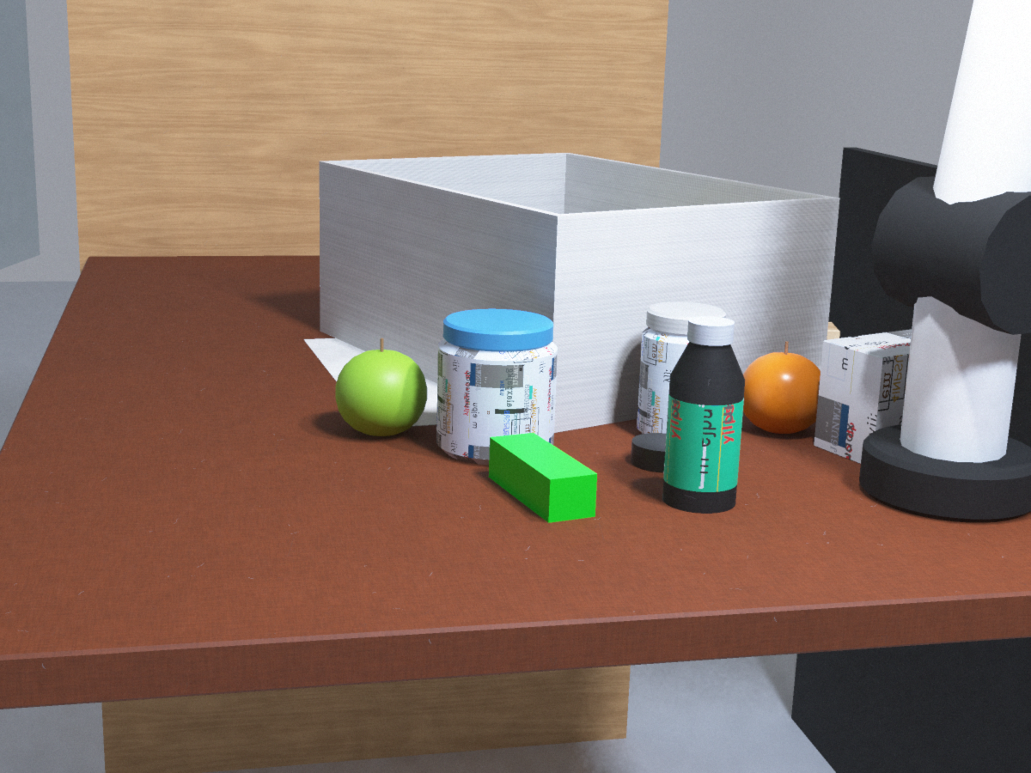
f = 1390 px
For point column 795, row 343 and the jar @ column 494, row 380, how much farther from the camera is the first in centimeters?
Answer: about 23.3 centimetres
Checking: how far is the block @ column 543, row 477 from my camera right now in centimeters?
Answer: about 89.8 centimetres
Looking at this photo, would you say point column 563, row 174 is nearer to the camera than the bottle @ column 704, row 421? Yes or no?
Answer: no
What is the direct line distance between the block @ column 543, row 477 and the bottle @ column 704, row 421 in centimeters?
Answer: about 11.1 centimetres
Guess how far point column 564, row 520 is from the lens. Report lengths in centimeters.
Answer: about 90.1 centimetres
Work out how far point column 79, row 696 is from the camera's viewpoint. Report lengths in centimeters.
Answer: about 70.5 centimetres
